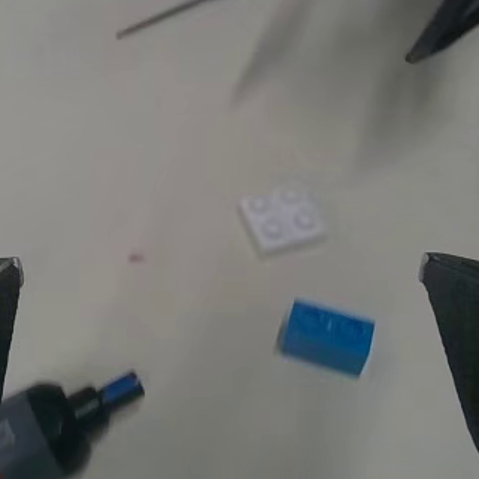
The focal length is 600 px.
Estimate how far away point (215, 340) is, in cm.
24.3
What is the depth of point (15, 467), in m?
0.186
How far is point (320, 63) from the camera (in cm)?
35.4
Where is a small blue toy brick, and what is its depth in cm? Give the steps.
Position in the image: (326, 337)
Edges: (286, 324), (369, 350)
Apparent size = sqrt((369 - 286)**2 + (350 - 324)**2) = 87 px
Physical size ~ 3.2 cm
Distance = focal length * physical size / apparent size = 600 * 3.2 / 87 = 22.1 cm
